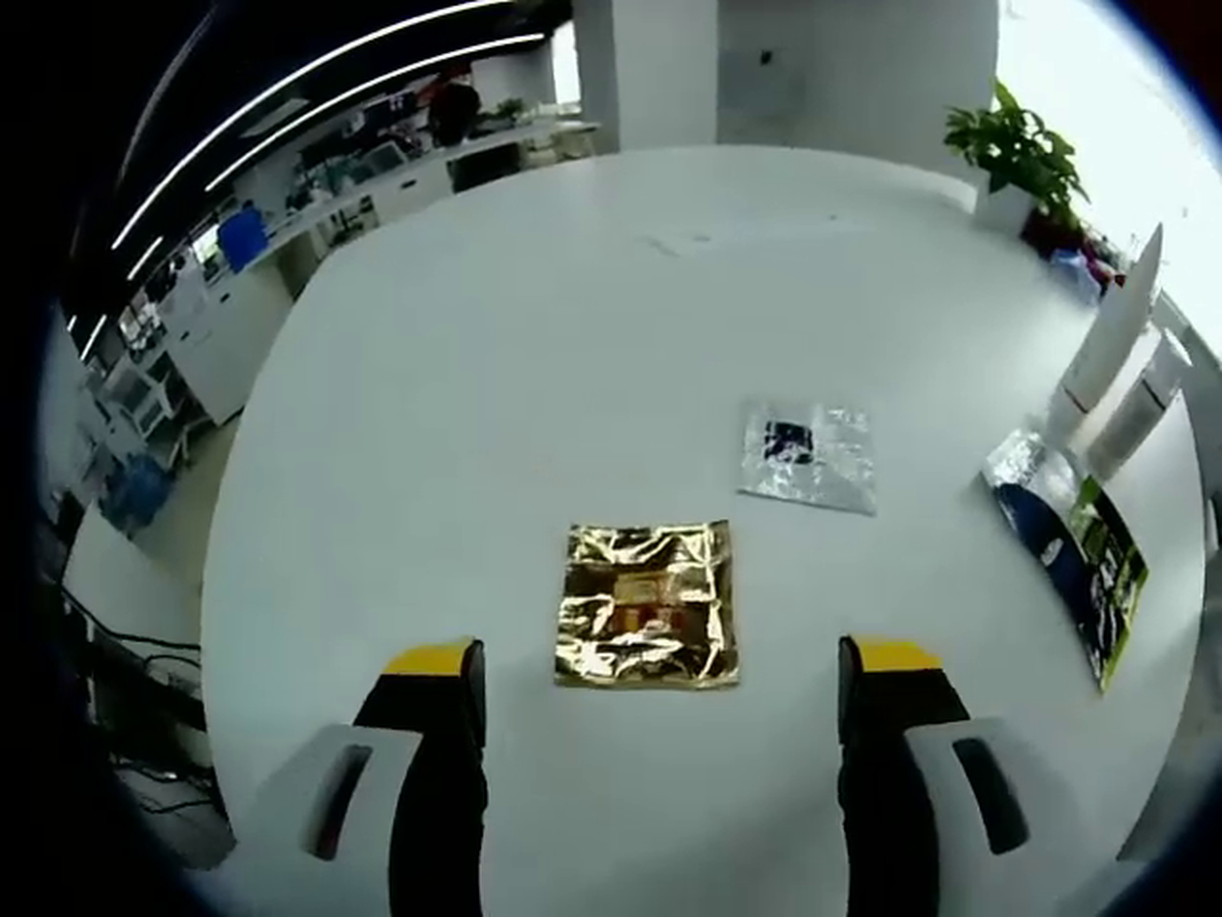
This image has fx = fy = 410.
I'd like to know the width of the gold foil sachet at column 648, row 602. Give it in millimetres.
Best guess: 63 millimetres.
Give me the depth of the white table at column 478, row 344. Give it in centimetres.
24.1 centimetres, roughly.
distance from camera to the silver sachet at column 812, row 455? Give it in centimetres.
Looks like 17.6 centimetres.
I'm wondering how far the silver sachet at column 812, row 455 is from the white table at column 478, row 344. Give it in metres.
Estimated: 0.214 metres.
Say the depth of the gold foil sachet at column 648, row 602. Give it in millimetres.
I'd say 141 millimetres.
